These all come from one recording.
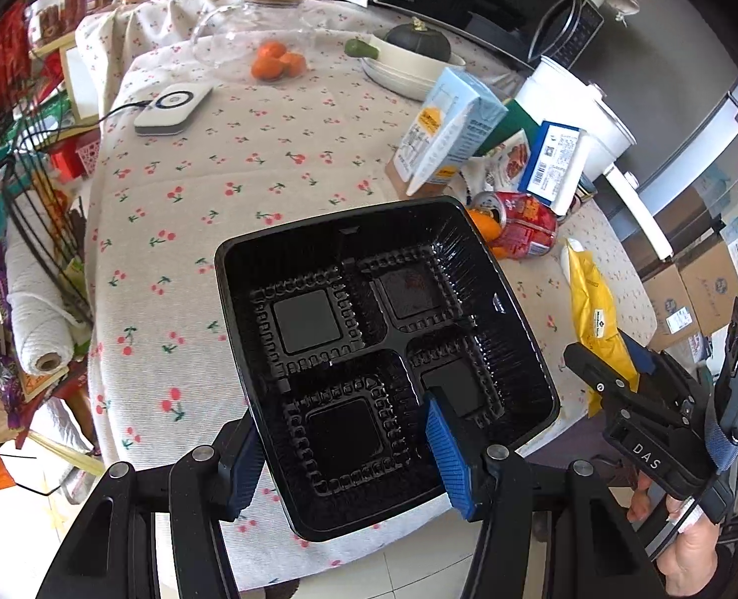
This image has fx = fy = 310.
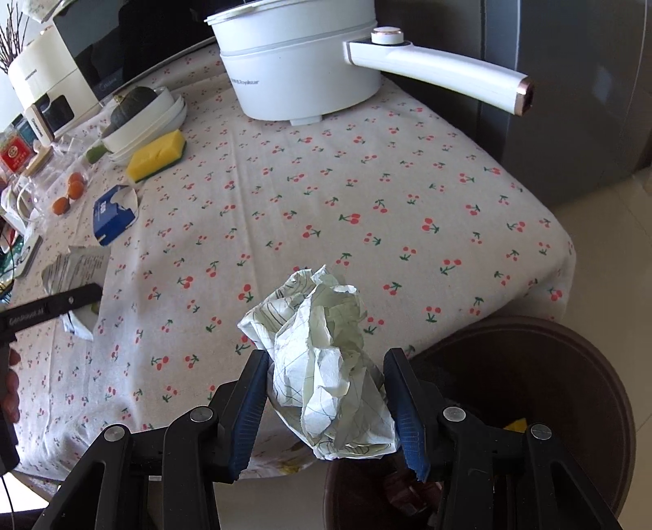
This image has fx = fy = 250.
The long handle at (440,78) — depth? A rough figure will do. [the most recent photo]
218 millimeters.

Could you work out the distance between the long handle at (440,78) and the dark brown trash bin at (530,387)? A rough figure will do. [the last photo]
325 millimeters.

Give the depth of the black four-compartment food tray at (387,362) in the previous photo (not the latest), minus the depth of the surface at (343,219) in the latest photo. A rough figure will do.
-124 millimeters.

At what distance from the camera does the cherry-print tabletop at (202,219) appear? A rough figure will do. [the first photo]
185 millimeters.

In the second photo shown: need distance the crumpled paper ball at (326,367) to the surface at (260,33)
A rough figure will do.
346 millimeters.

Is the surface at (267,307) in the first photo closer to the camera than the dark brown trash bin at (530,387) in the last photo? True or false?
True.

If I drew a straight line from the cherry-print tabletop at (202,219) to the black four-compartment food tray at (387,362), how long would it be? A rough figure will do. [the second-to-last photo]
160 millimeters.

